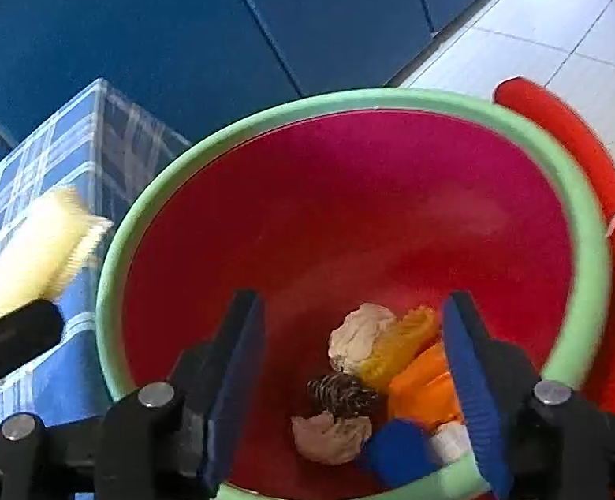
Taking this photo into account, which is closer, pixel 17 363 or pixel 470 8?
pixel 17 363

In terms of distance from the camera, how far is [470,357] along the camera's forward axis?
9.7 cm

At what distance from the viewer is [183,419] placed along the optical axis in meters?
0.080

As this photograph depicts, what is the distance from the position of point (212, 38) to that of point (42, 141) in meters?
0.437

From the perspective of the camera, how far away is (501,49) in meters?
1.003

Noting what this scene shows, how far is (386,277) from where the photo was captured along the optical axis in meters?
0.401

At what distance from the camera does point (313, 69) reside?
920mm

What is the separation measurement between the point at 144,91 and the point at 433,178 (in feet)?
2.005

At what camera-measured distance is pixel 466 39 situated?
107.3 cm

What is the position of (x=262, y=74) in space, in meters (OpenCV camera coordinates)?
(-0.089, -0.326, 0.863)

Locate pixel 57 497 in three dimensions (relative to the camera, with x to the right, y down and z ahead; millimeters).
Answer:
(-45, 45, 69)

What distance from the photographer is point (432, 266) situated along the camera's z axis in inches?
14.68

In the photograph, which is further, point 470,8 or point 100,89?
point 470,8

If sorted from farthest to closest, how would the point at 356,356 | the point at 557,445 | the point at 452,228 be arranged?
1. the point at 356,356
2. the point at 452,228
3. the point at 557,445

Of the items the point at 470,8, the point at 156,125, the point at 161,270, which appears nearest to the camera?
the point at 161,270

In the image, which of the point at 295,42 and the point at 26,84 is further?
the point at 295,42

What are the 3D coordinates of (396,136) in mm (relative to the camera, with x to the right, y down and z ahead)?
(56, -70, 292)

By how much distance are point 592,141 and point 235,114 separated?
738 millimetres

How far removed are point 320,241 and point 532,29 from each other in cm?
97.0

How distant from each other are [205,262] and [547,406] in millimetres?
260

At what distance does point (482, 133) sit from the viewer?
24.6 cm

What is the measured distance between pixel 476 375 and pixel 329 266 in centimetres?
29.6

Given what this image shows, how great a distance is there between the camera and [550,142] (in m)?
0.203
